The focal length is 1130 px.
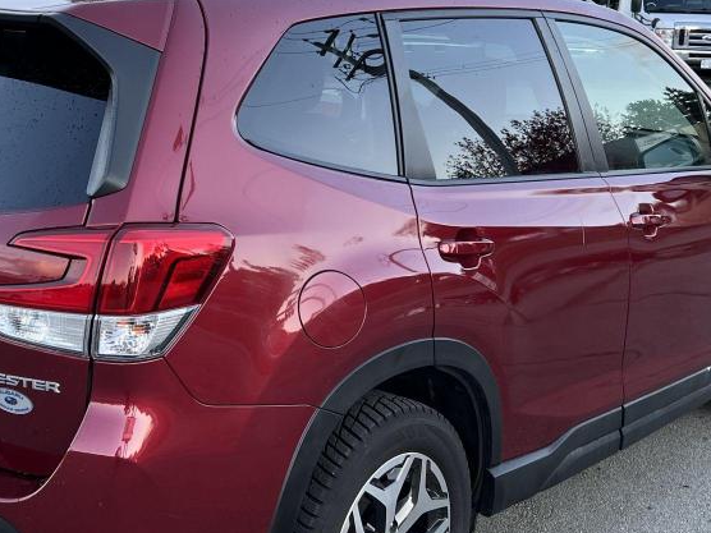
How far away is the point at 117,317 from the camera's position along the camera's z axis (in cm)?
222

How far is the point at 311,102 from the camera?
268 centimetres

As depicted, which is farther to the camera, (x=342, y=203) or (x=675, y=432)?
(x=675, y=432)

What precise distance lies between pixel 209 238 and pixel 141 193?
0.17 m

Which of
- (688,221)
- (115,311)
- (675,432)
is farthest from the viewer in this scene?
(675,432)

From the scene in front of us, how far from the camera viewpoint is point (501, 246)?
302cm

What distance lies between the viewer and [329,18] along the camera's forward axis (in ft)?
9.18

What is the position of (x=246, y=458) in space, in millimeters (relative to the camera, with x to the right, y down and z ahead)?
(-234, 406, 2434)

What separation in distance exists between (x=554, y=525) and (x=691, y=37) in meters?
20.0

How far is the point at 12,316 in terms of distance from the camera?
228cm

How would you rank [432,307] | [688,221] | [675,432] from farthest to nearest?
[675,432]
[688,221]
[432,307]

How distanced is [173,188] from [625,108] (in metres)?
1.98

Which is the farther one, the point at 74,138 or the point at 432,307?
the point at 432,307

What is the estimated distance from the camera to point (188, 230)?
2.29 meters

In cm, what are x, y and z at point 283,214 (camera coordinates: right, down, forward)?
(-16, -12, 246)

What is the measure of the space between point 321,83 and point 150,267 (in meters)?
0.73

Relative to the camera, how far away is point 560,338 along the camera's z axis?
3.27 m

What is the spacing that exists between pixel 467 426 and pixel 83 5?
1507mm

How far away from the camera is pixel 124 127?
2304 mm

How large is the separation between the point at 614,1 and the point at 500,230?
2329 cm

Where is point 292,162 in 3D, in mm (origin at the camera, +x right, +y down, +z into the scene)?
(-144, -236, 2550)

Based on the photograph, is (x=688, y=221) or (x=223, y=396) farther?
(x=688, y=221)

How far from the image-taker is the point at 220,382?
235cm
